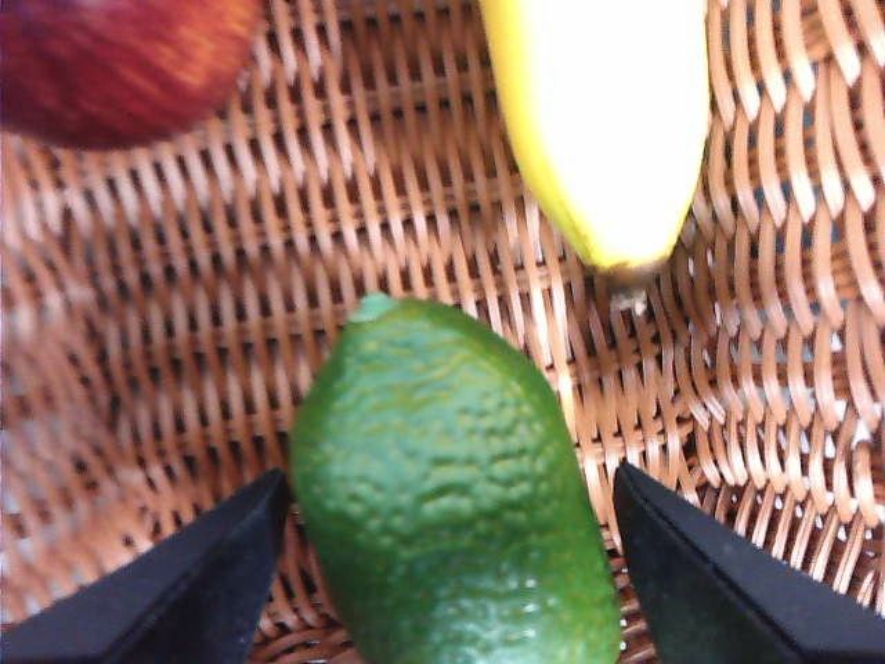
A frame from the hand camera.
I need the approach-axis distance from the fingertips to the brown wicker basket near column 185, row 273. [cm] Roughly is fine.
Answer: 4 centimetres.
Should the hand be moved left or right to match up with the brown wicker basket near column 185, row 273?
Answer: Left.
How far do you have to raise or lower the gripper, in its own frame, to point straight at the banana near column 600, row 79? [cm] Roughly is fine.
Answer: Up: 7 centimetres.
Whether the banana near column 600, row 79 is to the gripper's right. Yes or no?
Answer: Yes.
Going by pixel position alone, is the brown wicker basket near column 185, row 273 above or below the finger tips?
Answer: Above.
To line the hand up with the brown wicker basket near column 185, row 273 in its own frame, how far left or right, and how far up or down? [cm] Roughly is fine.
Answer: Left: 6 centimetres, up: 3 centimetres.
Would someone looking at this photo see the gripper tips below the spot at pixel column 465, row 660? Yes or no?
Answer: No.
